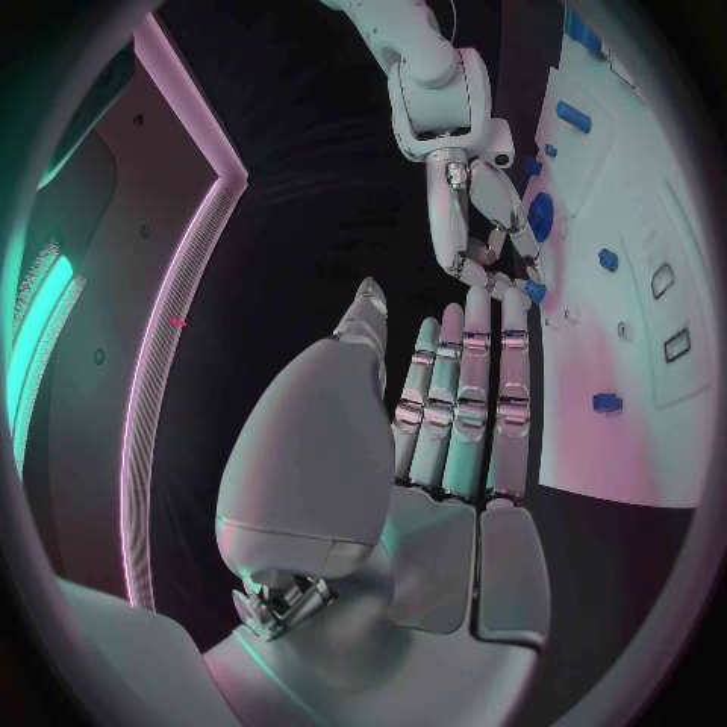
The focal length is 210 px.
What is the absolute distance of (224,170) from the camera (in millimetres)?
1005

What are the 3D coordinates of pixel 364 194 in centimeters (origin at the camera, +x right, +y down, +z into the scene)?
(-1.5, -58.4, 78.4)

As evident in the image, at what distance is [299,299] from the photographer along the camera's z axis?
77.5cm

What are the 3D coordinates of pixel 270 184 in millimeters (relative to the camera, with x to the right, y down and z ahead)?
(-614, -906, 1034)

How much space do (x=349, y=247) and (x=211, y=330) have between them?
794mm

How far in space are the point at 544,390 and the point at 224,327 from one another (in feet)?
3.787

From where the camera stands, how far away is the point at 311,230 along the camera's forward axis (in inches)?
32.75

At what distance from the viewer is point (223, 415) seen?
0.774 meters

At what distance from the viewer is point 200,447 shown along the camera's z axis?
0.777 meters

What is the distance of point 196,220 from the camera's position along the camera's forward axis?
0.935 metres

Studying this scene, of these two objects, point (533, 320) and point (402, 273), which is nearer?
point (533, 320)

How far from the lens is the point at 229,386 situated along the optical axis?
0.794 metres

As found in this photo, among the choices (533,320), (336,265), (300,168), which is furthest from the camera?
(300,168)

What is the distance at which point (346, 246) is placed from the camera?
2.494 feet

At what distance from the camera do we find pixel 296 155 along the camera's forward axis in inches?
38.86

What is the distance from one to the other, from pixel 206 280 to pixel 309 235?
0.765 metres

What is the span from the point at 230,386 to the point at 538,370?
3.306 feet

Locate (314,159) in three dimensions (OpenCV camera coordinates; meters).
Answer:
(-0.303, -0.922, 0.933)

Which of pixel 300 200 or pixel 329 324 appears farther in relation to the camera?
pixel 300 200

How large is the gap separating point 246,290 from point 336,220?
510 millimetres

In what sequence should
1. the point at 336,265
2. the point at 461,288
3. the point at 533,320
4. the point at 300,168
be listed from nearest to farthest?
1. the point at 533,320
2. the point at 461,288
3. the point at 336,265
4. the point at 300,168

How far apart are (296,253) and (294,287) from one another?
14.2 cm

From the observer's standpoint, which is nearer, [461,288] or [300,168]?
[461,288]
